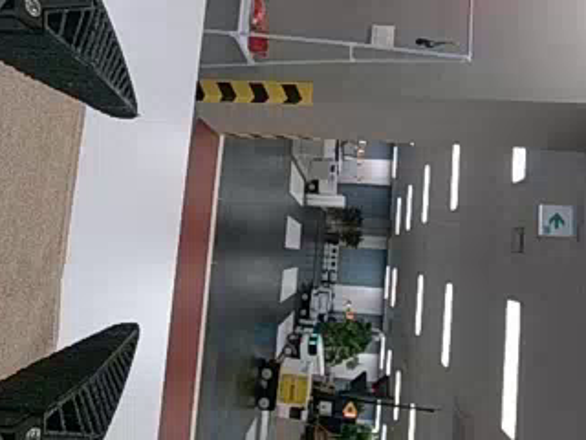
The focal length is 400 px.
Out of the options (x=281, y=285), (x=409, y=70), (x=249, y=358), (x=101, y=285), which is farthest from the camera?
(x=281, y=285)

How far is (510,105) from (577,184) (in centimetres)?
130.4

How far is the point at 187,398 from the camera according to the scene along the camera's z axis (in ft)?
9.854

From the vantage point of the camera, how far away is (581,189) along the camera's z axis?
9.386 ft

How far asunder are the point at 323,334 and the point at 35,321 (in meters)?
9.289

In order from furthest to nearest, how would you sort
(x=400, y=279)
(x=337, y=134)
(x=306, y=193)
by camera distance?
1. (x=400, y=279)
2. (x=306, y=193)
3. (x=337, y=134)

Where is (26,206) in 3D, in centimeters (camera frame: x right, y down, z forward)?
(-20.0, -1.0, 29.8)

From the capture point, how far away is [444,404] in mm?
6098

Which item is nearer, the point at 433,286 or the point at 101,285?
the point at 101,285

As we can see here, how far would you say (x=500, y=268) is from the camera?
169.98 inches

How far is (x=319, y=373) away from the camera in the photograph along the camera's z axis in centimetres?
698.0

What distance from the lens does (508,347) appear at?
12.537 feet

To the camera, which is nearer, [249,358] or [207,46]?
[207,46]

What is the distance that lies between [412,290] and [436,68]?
8.294 m

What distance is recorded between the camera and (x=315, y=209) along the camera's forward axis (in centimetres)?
1139.7

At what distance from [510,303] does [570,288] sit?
0.995 m

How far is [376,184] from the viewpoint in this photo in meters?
13.137

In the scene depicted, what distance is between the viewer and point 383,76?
2.143 metres

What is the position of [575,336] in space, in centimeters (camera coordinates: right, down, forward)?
(201.4, 82.9, 278.8)

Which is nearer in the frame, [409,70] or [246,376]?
[409,70]

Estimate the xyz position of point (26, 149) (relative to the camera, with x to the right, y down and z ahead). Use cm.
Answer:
(-19.7, -5.2, 29.3)

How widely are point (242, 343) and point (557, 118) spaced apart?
12.067 feet

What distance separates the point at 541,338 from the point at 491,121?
80.28 inches
